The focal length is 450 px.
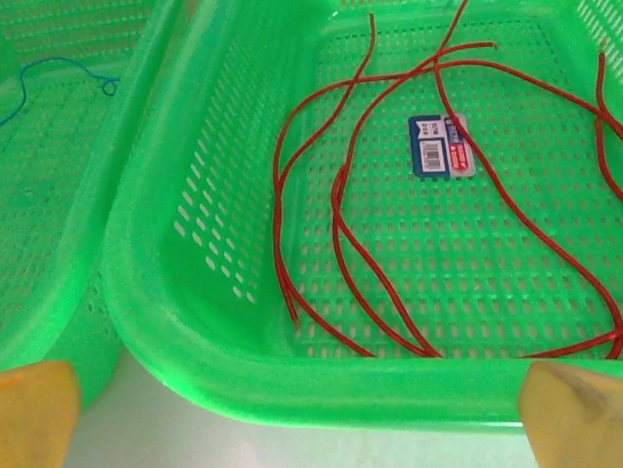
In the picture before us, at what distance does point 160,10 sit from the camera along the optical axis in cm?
23.0

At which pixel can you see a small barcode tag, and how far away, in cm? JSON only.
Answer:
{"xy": [441, 147], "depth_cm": 27.4}

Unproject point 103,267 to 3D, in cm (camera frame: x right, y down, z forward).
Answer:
(-6.5, 1.0, 13.8)

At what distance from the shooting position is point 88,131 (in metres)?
0.337

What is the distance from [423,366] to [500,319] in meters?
0.112

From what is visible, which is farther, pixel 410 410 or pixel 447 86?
pixel 447 86

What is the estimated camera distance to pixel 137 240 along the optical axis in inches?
5.58

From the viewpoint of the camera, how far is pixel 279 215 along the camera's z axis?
0.252 metres

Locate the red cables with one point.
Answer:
(370, 261)

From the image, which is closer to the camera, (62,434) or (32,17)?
(62,434)

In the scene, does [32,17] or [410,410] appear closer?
[410,410]

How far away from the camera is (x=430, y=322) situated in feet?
0.691

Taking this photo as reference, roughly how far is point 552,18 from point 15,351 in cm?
38.0

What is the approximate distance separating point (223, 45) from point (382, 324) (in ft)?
0.521

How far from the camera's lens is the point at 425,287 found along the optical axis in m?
0.221

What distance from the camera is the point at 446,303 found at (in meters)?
0.215

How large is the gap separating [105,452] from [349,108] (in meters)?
0.245

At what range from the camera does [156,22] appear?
0.730 ft

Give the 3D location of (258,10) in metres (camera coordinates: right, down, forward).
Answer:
(-0.033, -0.142, 0.280)
